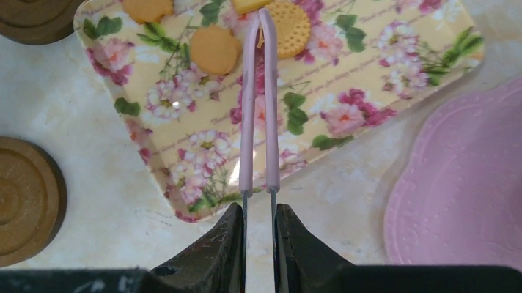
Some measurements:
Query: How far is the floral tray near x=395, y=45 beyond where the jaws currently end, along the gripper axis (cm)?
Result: 17.7
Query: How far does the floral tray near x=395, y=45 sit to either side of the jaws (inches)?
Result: right: 4.4
